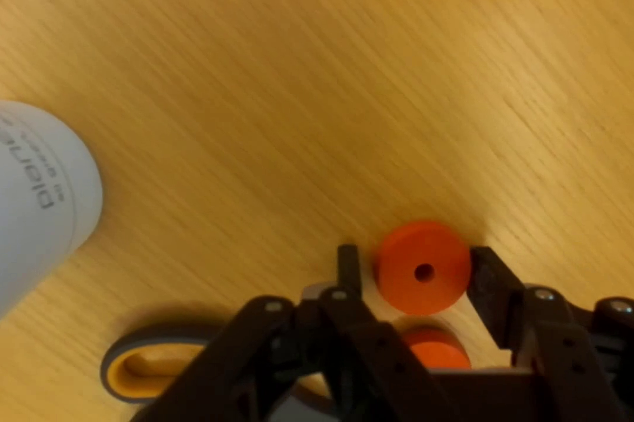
Of the white cup and the round orange block at 421,265, which sits deeper in the scene? Use a full sentence. Answer: Between the round orange block at 421,265 and the white cup, the one that lies farther from the camera is the round orange block.
need width of the round orange block at 421,265
Use a full sentence. Answer: Edge to edge, the round orange block at 421,265 spans 36 millimeters.
how far between the white cup at 29,175 and the round orange block at 421,265
Use a full sentence. Answer: Between the white cup at 29,175 and the round orange block at 421,265, the distance is 130 millimeters.
